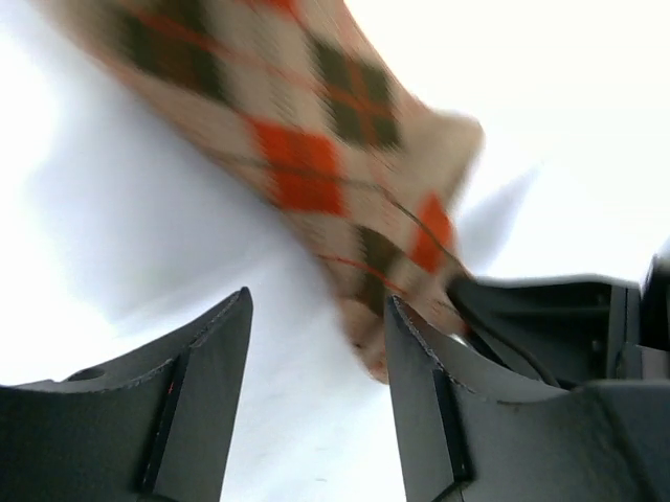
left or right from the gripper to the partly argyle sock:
left
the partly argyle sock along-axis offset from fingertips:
6.0 cm
